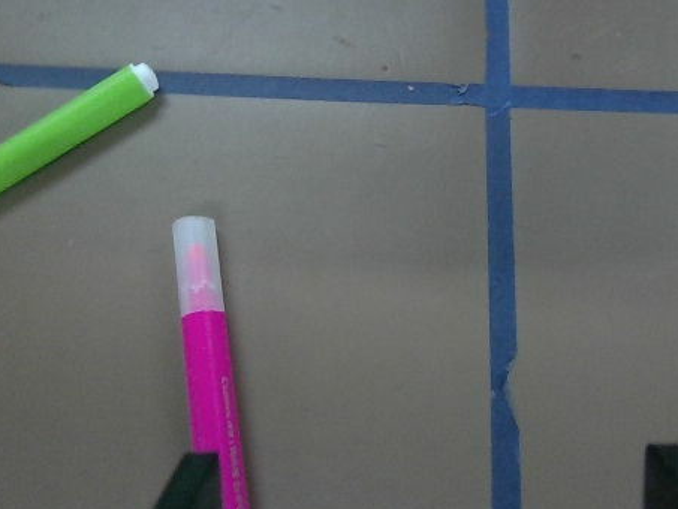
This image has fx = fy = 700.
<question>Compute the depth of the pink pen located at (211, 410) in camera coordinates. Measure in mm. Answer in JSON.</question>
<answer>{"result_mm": 240}</answer>
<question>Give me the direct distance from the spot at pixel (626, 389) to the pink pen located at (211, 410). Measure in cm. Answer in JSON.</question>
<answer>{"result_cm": 14.5}</answer>
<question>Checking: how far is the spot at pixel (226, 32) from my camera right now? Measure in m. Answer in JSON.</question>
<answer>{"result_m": 0.288}</answer>
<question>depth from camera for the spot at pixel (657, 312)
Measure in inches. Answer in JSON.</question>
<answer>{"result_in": 9.9}</answer>
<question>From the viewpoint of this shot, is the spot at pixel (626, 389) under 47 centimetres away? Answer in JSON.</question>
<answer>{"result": true}</answer>
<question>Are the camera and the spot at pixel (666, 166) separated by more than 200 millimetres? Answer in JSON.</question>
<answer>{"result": true}</answer>
